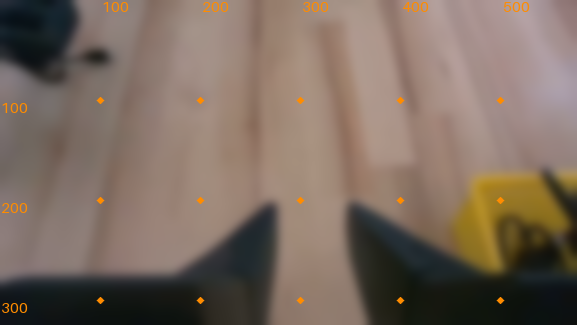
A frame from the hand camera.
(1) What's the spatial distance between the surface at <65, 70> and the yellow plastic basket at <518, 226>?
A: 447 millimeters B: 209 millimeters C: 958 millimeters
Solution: A
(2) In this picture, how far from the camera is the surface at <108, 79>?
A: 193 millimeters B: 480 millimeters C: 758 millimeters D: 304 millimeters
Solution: D
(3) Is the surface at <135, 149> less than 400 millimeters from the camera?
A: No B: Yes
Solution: B
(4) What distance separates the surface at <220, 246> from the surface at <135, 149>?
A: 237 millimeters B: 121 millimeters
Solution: A
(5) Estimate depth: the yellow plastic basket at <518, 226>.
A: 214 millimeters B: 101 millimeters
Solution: A
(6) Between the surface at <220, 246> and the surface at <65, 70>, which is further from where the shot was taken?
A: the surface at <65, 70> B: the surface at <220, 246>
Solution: A
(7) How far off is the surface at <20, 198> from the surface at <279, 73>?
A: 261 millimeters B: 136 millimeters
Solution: A
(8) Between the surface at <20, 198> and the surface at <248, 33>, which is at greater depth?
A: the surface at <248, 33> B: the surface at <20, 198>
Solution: A
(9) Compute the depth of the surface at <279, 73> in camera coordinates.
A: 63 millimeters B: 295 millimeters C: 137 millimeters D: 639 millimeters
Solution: B
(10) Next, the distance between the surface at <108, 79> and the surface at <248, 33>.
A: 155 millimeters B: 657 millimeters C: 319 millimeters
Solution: A
